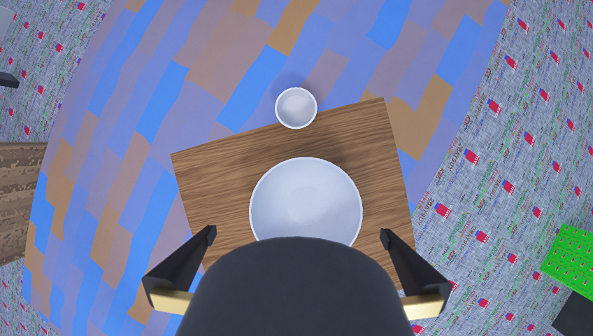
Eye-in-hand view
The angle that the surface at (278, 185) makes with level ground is 46°.
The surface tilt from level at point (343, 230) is 62°.
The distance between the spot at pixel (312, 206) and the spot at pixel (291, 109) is 0.152 m.
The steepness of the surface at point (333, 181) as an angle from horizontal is 51°.
